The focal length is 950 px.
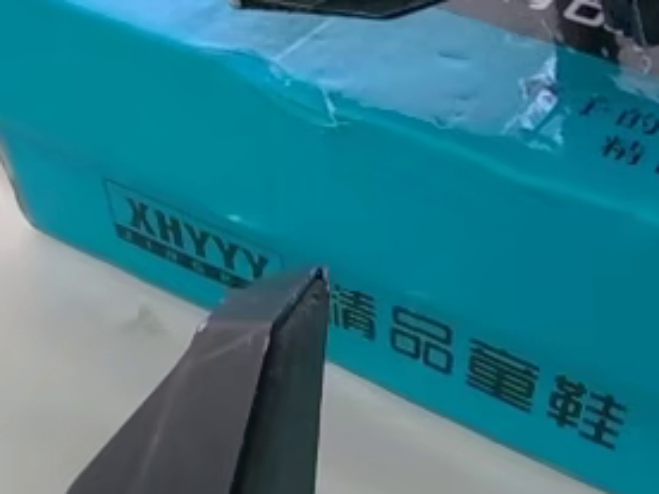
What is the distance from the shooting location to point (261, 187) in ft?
0.689

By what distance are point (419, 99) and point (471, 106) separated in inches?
0.40

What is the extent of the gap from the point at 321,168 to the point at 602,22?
69 mm

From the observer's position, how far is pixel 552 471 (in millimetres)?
224

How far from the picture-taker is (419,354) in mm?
221

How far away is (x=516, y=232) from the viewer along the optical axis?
0.578 feet

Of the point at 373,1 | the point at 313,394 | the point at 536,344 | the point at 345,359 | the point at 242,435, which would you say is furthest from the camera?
the point at 345,359

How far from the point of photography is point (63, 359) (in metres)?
0.254

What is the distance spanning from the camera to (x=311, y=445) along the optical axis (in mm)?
91

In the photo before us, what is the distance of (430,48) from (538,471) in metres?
0.105

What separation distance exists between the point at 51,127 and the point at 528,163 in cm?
12.9

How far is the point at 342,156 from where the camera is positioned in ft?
0.617

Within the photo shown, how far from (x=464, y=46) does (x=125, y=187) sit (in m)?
0.096

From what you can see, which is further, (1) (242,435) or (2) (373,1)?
(2) (373,1)

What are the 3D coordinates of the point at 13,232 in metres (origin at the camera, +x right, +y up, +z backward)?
(-0.092, 0.004, -0.290)

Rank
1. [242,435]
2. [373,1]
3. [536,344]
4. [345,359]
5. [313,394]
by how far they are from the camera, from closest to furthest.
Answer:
[242,435] → [313,394] → [373,1] → [536,344] → [345,359]

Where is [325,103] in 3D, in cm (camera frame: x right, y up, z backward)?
(0.0, 2.7, -18.3)

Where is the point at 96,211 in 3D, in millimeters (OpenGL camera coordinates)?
(-61, 9, -260)

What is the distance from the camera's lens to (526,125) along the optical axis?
17.5 cm

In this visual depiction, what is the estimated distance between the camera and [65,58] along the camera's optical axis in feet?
0.722

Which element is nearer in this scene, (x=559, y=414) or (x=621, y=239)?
(x=621, y=239)
